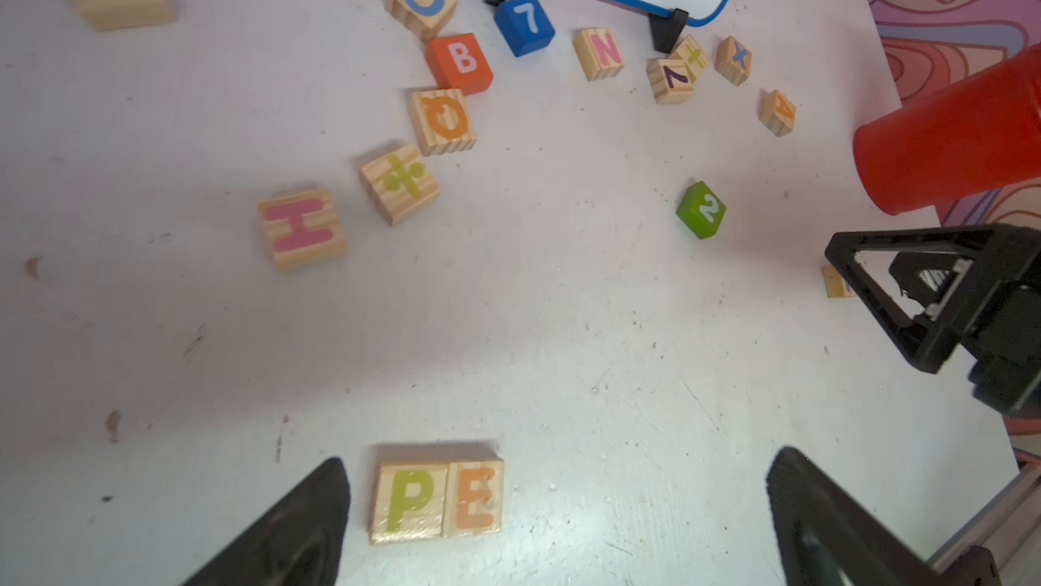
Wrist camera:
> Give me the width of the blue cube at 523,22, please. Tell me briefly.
Roughly 3.1 cm.
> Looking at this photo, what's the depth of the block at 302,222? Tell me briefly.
Looks like 18.2 cm.
